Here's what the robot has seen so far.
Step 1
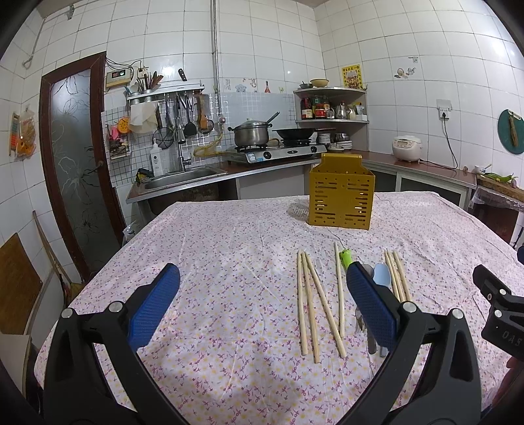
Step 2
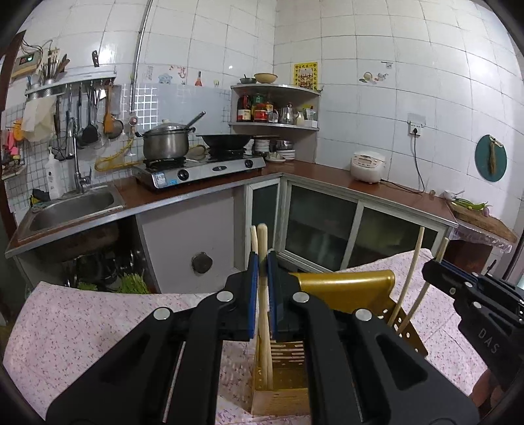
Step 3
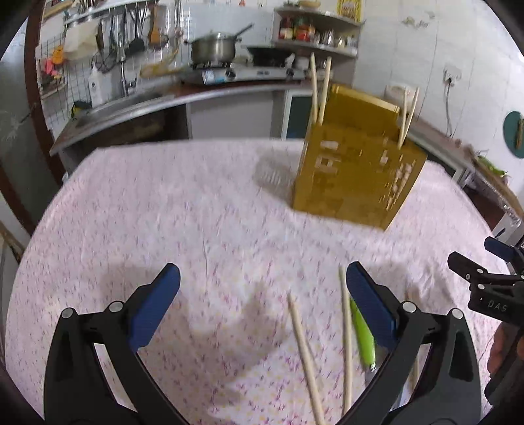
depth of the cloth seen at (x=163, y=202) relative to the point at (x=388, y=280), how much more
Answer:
approximately 6 centimeters
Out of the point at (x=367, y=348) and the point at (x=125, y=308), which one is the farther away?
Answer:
the point at (x=367, y=348)
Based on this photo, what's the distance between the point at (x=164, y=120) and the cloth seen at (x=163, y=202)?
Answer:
approximately 75 centimeters
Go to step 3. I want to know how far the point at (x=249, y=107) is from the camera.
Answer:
approximately 102 centimeters
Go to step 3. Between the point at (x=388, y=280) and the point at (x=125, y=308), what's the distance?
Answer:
approximately 26 centimeters
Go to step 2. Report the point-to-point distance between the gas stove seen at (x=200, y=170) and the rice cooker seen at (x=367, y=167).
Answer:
approximately 96 centimeters
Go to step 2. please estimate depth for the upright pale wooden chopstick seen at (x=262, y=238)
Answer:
approximately 13 centimeters
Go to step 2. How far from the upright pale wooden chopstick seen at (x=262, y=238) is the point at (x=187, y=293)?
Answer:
approximately 109 centimeters
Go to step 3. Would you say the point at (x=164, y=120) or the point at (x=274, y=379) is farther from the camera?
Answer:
the point at (x=164, y=120)
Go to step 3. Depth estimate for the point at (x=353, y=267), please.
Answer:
approximately 10 centimeters
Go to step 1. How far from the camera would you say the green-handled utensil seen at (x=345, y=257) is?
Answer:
approximately 34 centimeters
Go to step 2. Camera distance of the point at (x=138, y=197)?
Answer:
approximately 73 centimeters
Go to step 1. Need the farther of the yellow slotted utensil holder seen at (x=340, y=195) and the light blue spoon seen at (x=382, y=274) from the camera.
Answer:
the yellow slotted utensil holder
